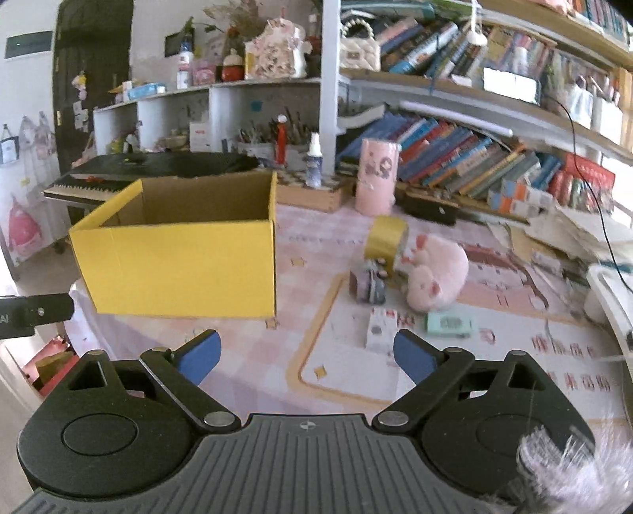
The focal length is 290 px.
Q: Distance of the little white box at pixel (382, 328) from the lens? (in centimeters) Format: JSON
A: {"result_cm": 29.9}
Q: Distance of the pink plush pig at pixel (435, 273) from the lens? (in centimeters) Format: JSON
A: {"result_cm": 32.2}
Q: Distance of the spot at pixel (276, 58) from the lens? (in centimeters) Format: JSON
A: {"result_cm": 62.3}
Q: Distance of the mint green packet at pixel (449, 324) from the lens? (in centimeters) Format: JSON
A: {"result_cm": 30.2}
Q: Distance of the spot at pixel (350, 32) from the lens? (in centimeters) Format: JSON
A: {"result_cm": 58.0}
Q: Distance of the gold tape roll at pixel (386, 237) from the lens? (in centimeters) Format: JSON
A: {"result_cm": 37.3}
